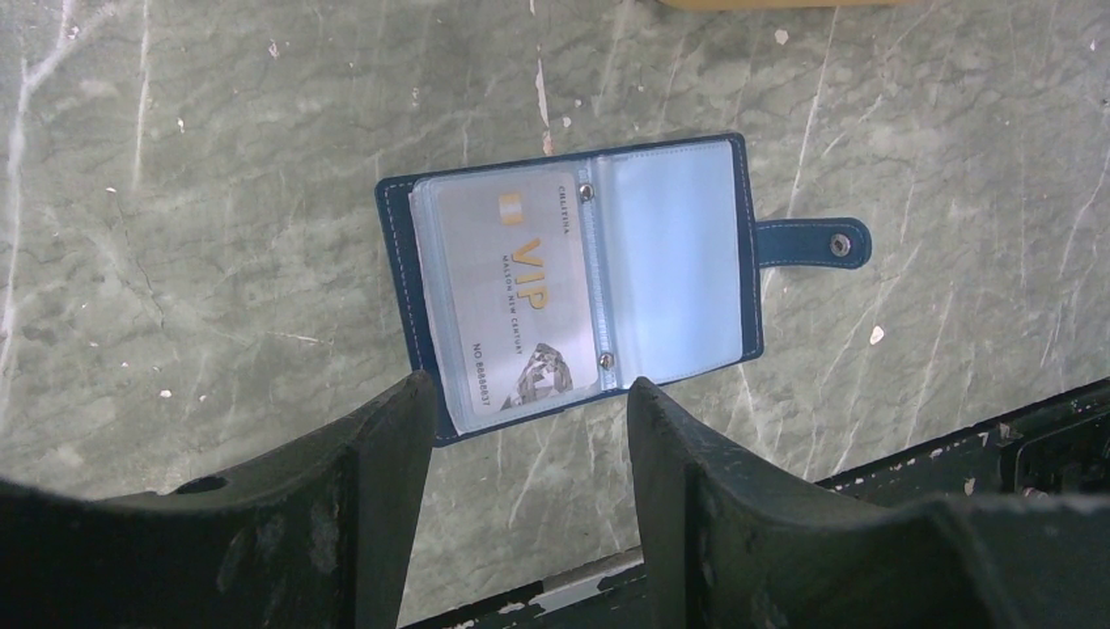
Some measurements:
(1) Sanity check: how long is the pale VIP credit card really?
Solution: 0.088 m
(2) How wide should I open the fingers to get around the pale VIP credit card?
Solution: 0.052 m
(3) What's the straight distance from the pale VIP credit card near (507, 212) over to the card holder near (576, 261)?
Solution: 0.034 m
